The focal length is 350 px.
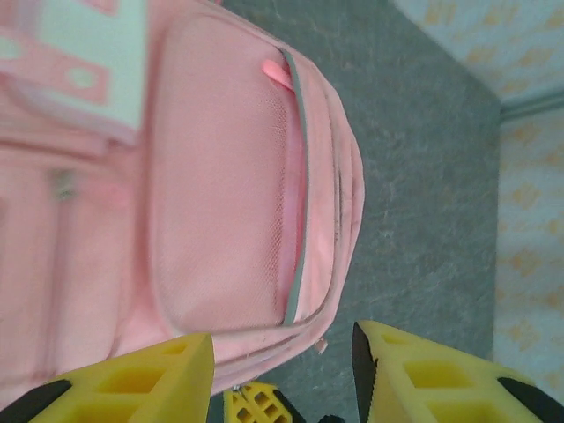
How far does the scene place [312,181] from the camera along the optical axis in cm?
27.6

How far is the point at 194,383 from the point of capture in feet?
0.250

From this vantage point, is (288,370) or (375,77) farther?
(375,77)

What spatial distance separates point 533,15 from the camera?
545 mm

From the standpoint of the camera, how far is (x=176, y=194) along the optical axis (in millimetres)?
217

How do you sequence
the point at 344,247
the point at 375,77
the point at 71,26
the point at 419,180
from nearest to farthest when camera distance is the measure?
the point at 71,26, the point at 344,247, the point at 375,77, the point at 419,180

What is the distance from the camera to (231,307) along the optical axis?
0.236 meters

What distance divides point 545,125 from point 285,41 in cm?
63.8

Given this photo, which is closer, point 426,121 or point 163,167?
point 163,167

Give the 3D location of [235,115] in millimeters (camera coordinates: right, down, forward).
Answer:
(-30, -69, 245)

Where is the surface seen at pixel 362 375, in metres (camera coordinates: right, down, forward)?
(0.019, 0.037, 0.078)

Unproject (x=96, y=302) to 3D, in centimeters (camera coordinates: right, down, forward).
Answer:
(-9.7, 4.9, 18.5)

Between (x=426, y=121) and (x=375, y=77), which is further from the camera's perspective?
(x=426, y=121)

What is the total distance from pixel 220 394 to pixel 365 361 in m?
0.311

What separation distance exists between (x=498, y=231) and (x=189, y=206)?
0.718m

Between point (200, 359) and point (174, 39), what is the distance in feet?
0.690

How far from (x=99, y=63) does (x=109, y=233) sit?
0.096 metres

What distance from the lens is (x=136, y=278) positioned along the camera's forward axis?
20.1 cm

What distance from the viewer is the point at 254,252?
0.818 ft

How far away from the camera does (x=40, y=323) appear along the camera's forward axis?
170mm

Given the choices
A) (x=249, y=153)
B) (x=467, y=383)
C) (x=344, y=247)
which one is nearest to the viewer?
(x=467, y=383)

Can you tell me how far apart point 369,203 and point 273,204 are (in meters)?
0.265

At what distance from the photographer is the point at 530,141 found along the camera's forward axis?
0.742 metres
